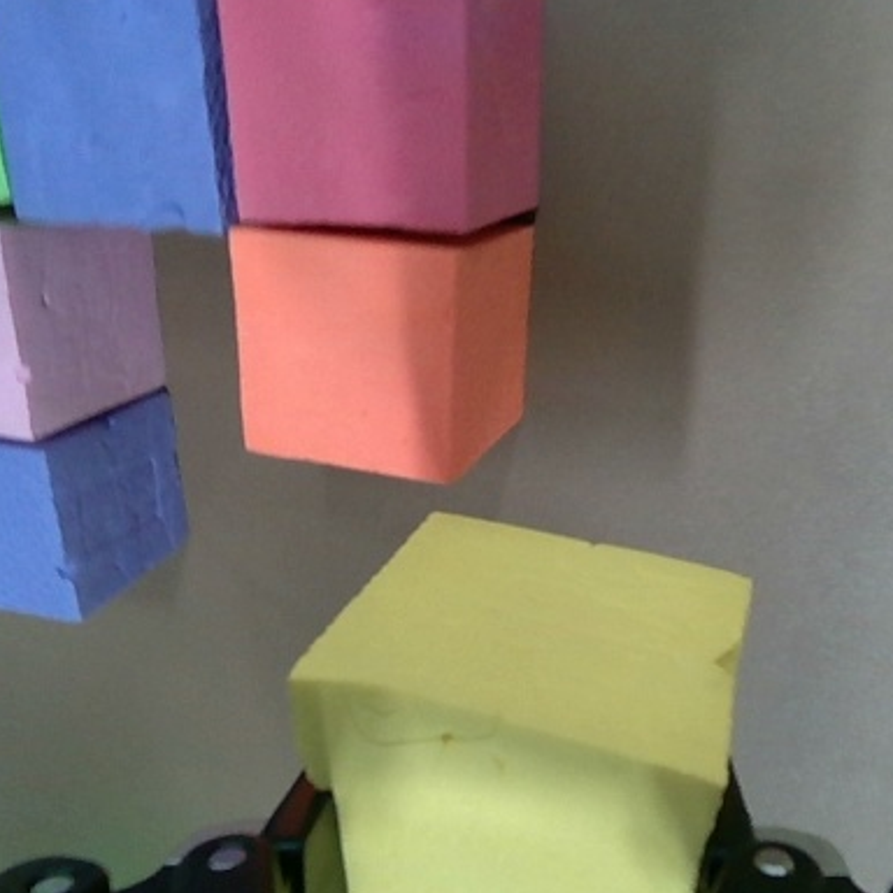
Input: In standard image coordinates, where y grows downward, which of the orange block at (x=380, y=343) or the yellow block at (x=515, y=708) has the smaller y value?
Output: The orange block
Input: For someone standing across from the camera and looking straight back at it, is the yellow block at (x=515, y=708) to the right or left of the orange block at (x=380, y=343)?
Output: Left
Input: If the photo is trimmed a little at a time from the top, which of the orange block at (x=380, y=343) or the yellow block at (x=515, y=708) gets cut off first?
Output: The orange block
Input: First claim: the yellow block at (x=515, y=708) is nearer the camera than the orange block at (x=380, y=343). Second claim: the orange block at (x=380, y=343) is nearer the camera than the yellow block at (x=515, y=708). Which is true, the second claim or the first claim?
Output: The first claim
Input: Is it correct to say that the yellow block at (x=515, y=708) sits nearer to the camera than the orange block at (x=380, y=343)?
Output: Yes
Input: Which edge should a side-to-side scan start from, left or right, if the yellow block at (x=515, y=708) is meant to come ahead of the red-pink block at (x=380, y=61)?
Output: Right
